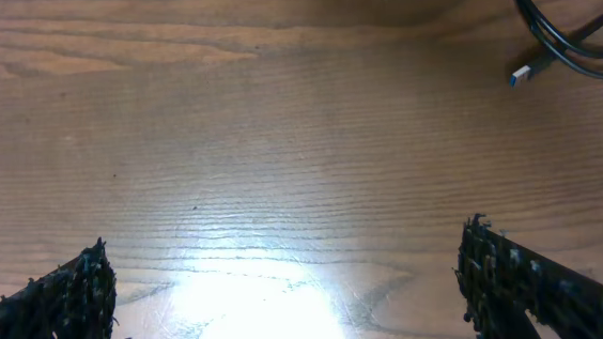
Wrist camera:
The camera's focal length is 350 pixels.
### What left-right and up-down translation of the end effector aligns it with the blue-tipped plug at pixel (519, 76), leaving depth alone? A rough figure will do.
You'd go 178 mm right and 12 mm up.

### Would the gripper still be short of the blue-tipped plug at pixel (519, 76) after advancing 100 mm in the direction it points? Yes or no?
yes

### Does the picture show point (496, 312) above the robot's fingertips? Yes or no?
No.

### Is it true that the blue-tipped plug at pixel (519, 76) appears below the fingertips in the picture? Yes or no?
No.

